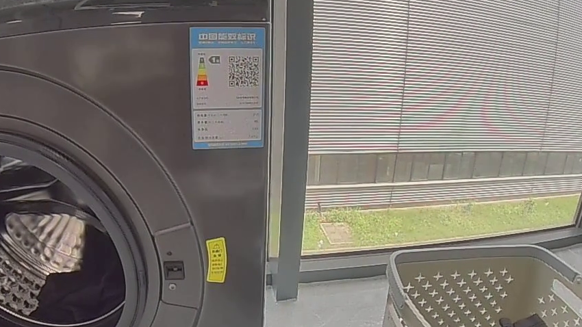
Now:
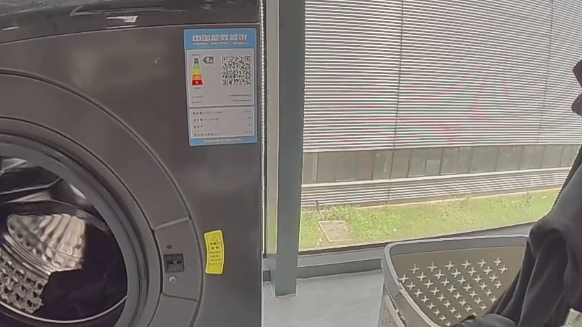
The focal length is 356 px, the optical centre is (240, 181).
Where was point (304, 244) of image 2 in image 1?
[306, 247]
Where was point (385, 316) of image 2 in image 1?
[388, 326]
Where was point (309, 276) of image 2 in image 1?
[312, 281]
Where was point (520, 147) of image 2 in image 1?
[524, 154]
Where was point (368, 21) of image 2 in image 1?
[374, 24]
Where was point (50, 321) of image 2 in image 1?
[46, 325]
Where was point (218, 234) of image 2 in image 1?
[220, 241]
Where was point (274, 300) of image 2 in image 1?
[276, 305]
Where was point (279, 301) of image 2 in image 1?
[281, 305]
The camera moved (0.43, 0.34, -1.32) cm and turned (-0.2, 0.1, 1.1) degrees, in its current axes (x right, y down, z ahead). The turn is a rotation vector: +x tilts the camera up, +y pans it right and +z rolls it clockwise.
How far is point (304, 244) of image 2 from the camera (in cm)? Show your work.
Same point in image 1: (306, 247)
Lens distortion: small
Without the rotation = (306, 247) rotated by (0.2, -0.1, -1.1) degrees = (307, 244)
Shift in x = 307 - 304 = 3 px, too small to triangulate
Depth by eye ≈ 116.9 cm
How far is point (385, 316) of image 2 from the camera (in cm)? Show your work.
Same point in image 1: (388, 326)
Lens distortion: too large to triangulate
Depth by eye ≈ 60.7 cm
